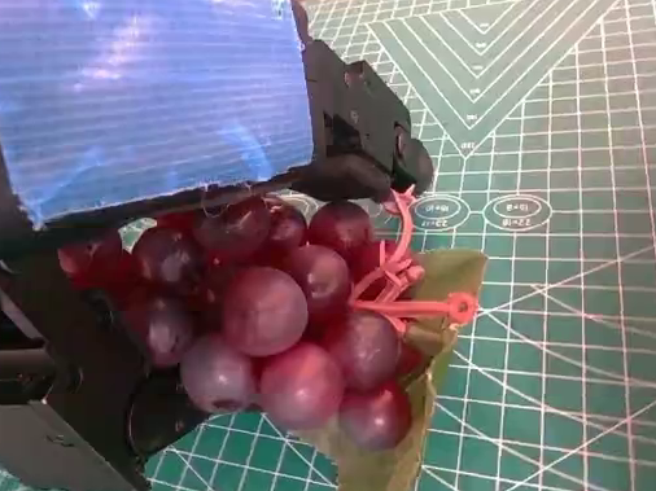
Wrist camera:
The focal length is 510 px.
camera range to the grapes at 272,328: 10.2 centimetres
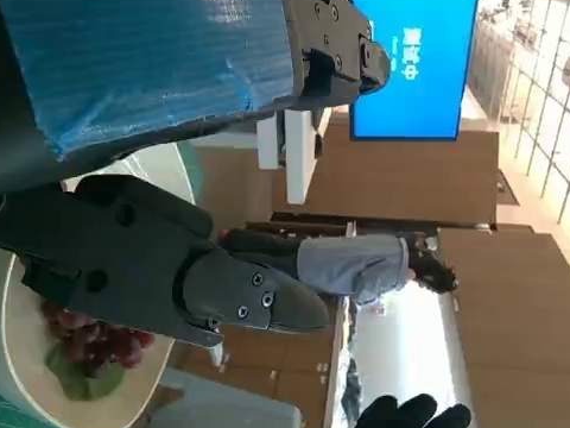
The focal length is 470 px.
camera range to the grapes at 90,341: 35.2 centimetres
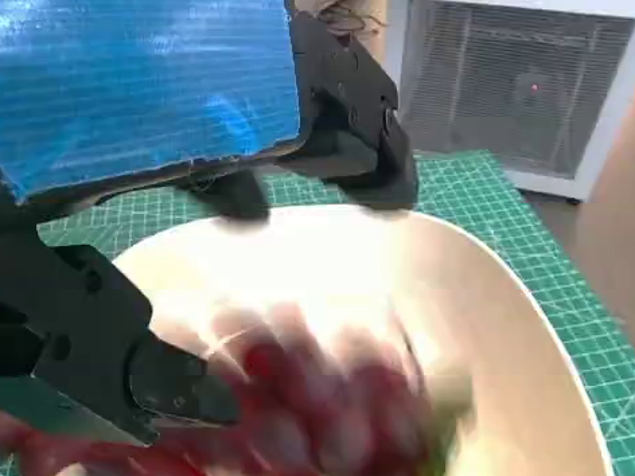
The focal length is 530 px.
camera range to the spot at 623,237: 135.8 centimetres
